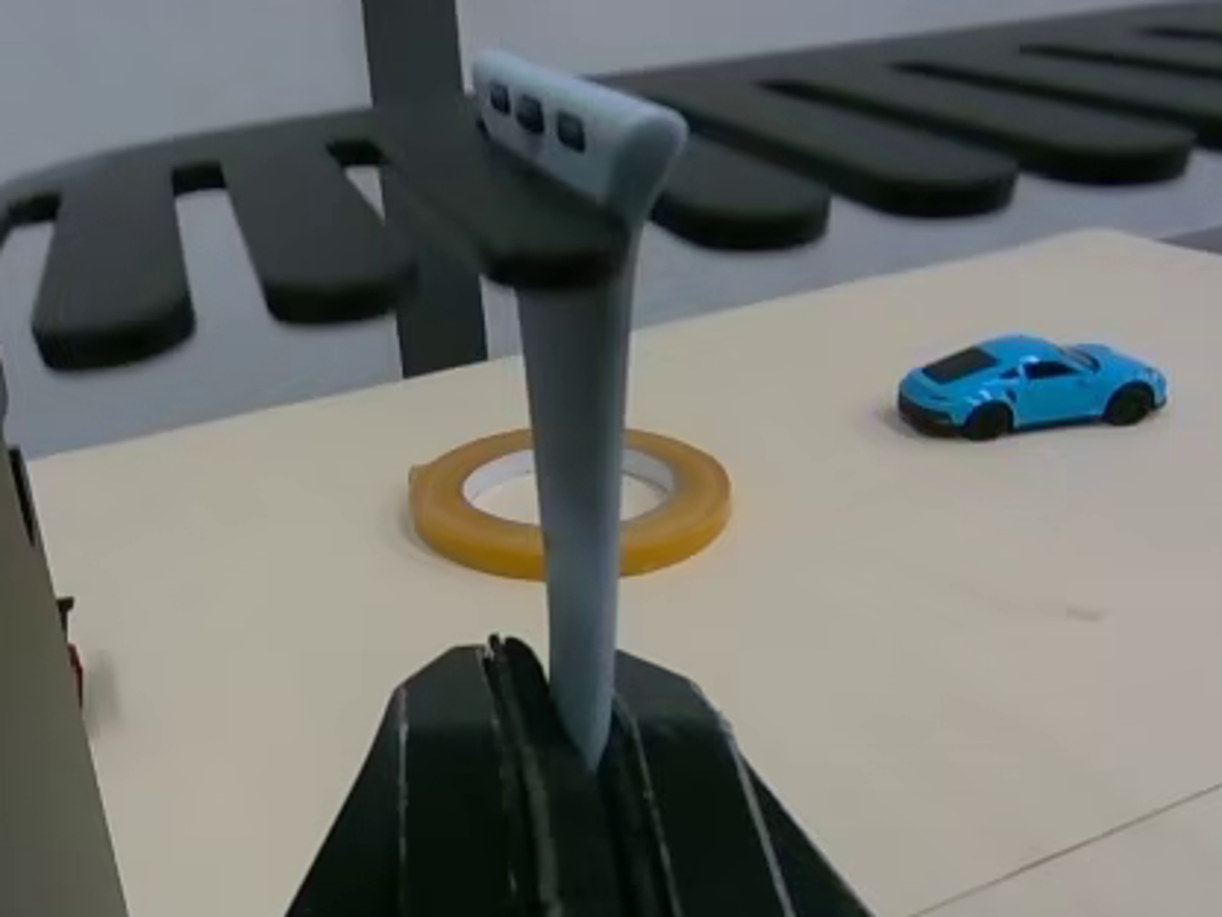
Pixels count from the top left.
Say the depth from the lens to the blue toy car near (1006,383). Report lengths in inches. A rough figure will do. 18
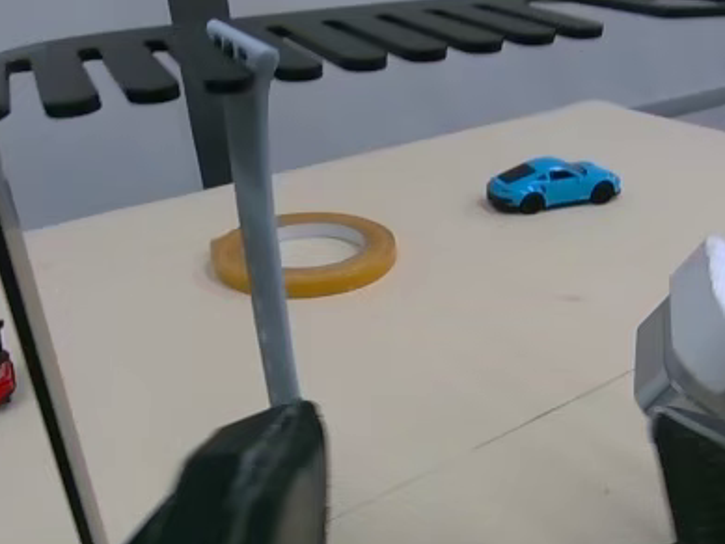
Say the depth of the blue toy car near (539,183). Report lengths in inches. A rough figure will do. 21
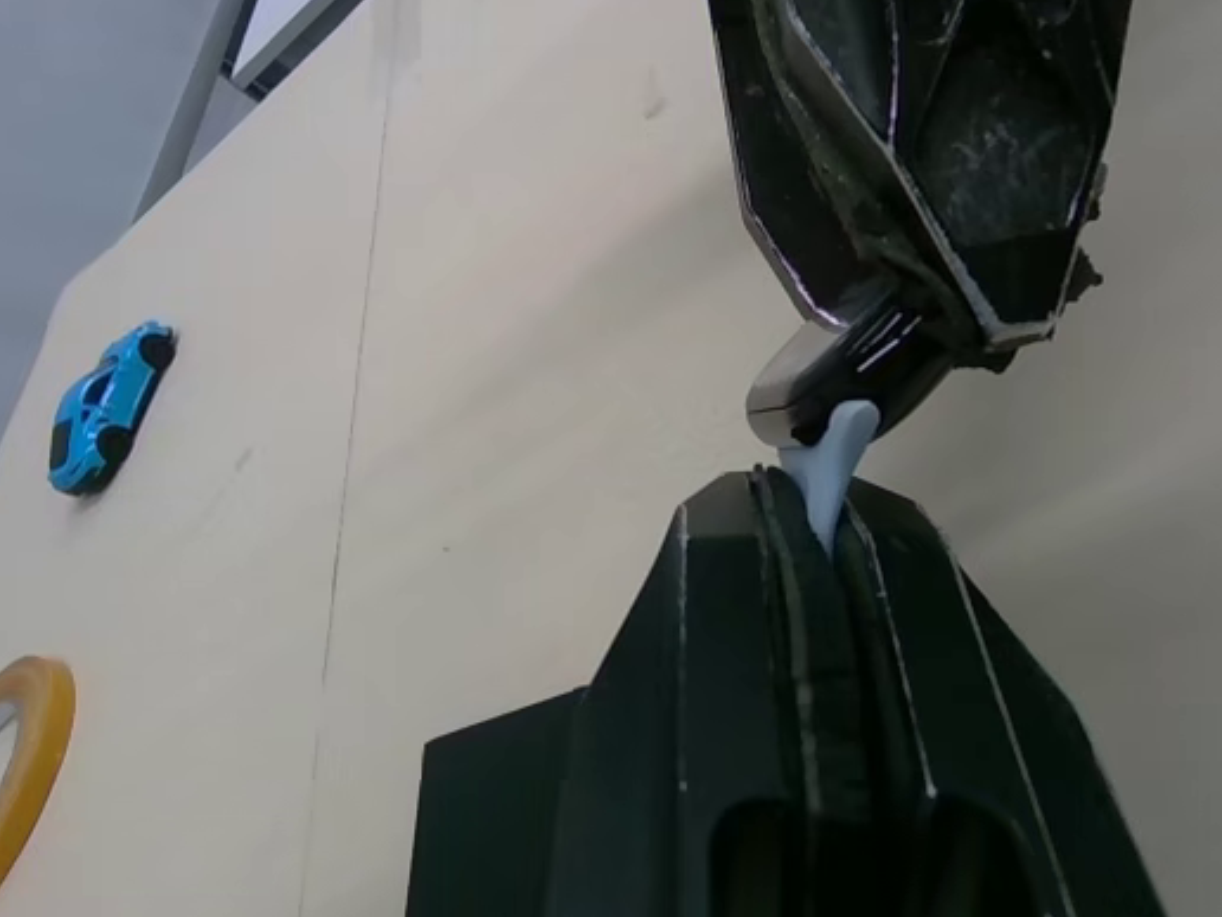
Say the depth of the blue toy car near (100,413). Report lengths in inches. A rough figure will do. 18
